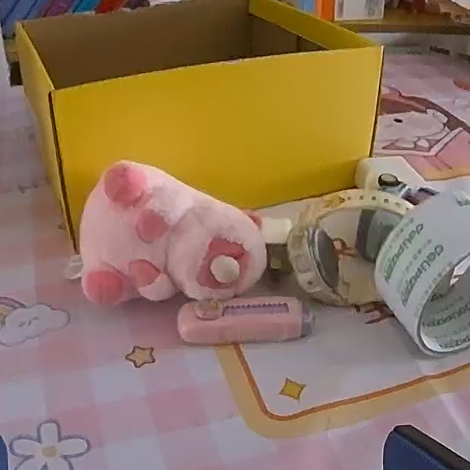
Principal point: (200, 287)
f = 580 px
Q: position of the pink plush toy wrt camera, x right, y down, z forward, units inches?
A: (-0.9, -1.2, 12.0)
